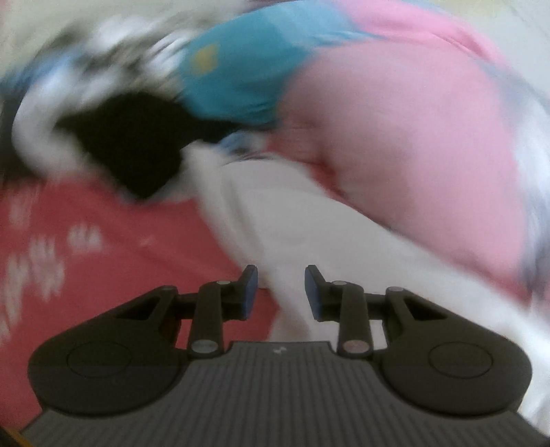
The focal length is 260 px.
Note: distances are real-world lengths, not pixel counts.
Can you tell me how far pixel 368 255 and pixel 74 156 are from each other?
13.33 inches

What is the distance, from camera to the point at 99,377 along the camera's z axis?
37 millimetres

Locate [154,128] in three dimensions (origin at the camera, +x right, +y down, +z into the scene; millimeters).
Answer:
(-163, -110, 291)

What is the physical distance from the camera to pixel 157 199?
0.247 m

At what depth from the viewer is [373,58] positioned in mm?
208

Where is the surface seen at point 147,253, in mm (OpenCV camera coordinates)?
(-111, 34, 192)

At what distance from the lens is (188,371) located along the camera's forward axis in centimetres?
4.5

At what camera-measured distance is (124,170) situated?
23.3cm

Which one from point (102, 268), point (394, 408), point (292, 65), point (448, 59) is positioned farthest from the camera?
point (292, 65)

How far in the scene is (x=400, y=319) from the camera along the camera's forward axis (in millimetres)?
64

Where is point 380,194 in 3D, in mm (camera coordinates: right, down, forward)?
(100, -19, 241)

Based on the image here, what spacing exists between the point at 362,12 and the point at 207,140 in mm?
261

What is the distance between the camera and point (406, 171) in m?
0.217

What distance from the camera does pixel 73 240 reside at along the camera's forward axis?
0.575ft

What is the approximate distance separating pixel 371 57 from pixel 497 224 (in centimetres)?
21.0

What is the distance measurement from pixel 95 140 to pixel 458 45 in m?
0.462

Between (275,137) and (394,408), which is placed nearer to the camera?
(394,408)

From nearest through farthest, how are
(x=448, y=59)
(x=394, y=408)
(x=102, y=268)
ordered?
1. (x=394, y=408)
2. (x=102, y=268)
3. (x=448, y=59)

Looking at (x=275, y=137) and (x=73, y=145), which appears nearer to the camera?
(x=73, y=145)

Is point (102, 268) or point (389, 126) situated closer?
point (102, 268)

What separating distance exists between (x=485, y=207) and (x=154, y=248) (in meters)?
0.310

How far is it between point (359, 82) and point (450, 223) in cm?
16.5

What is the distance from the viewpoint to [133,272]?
17.4cm
